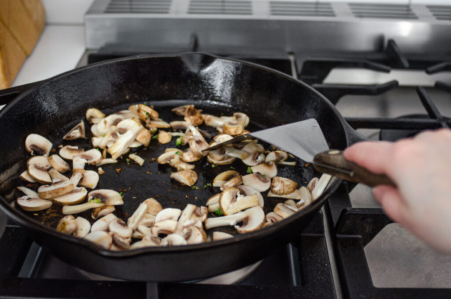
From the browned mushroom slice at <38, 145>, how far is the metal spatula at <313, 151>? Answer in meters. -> 0.281 m
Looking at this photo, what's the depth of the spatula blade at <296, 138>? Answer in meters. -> 0.497 m
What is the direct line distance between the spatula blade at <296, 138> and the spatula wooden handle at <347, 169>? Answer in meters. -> 0.095 m
